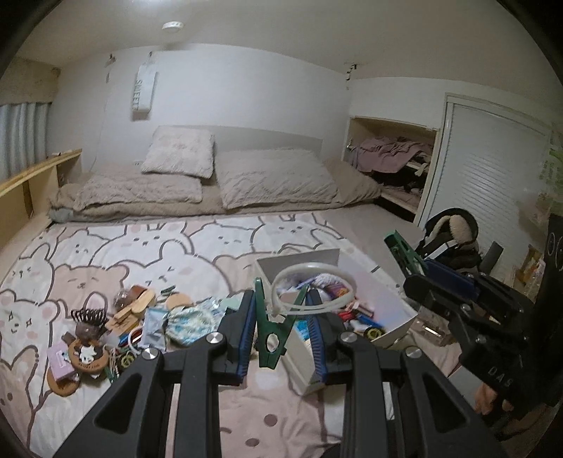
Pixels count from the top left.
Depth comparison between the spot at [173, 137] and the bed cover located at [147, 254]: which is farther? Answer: The spot at [173, 137] is the more distant one.
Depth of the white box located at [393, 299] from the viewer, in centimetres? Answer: About 44.1 cm.
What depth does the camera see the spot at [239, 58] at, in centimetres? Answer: Depth: 99.7 cm.
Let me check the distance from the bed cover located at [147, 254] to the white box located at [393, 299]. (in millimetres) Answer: About 756 mm, straight-line.
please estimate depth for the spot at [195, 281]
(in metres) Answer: Depth: 0.578 m.
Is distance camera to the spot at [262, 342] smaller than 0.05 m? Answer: No
